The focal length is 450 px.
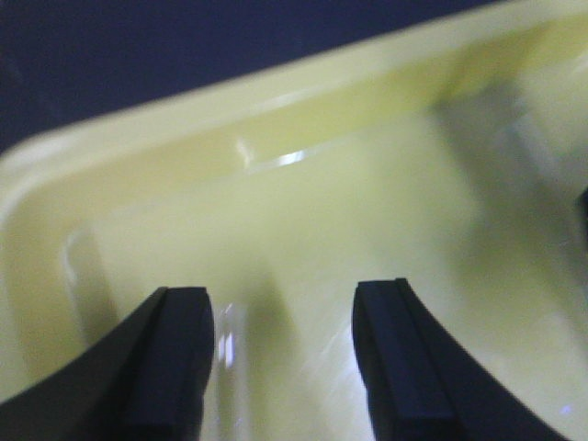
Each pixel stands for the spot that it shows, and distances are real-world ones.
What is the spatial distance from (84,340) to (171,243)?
0.159ft

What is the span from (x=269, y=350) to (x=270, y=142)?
0.088 metres

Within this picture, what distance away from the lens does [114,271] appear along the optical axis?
0.612 feet

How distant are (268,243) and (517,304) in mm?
115

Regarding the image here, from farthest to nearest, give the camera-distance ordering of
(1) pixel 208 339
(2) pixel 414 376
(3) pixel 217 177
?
(3) pixel 217 177, (1) pixel 208 339, (2) pixel 414 376

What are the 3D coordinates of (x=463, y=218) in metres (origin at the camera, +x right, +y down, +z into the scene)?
(0.084, 0.008, 0.214)

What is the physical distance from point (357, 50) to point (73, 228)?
0.458ft

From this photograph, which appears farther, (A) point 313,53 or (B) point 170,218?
(A) point 313,53

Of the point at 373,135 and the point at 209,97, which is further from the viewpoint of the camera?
the point at 373,135

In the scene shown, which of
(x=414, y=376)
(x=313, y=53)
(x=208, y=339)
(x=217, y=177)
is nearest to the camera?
(x=414, y=376)

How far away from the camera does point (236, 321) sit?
188 millimetres

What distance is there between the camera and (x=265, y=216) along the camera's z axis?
20.2 centimetres

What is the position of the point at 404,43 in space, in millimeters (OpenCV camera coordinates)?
(53, -70, 201)

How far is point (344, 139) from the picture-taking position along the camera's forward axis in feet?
0.707

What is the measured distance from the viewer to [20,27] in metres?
0.212

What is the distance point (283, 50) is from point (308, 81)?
46 millimetres

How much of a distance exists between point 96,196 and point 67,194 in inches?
0.43

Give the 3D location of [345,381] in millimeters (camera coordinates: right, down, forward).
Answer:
(25, 74, 187)

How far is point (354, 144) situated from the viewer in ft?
0.709

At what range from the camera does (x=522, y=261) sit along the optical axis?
0.211 meters

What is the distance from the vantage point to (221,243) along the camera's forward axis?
0.196 metres

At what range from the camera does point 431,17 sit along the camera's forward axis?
0.240 m

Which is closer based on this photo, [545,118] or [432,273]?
[432,273]
